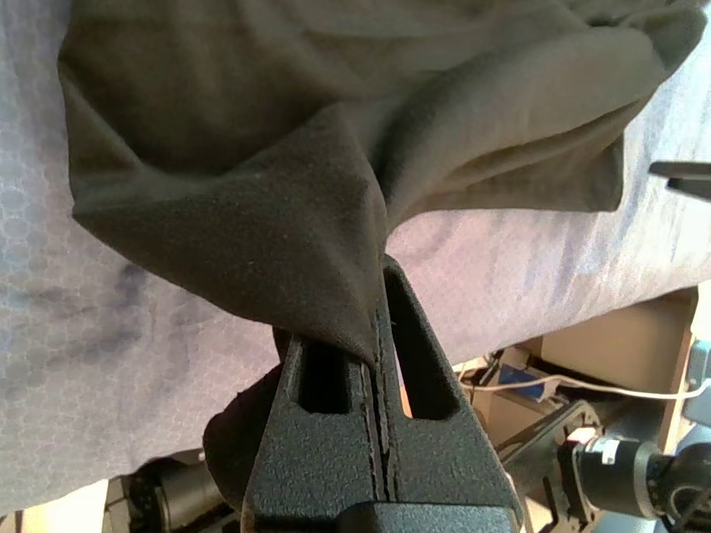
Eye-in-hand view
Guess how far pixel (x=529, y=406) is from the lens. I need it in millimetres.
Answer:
Seen from the camera, pixel (x=529, y=406) lies at a depth of 1500 mm.
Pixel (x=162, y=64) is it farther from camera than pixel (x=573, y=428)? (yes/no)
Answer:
no
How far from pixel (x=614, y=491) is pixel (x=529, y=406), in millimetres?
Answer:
Pixel (x=529, y=406) and pixel (x=614, y=491) sit about 963 mm from each other.
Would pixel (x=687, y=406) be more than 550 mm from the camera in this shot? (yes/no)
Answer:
yes
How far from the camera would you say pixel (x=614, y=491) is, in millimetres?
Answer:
The estimated depth of pixel (x=614, y=491) from the camera is 574 mm.
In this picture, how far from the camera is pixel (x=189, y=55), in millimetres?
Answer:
The range from the camera to pixel (x=189, y=55) is 169 mm.
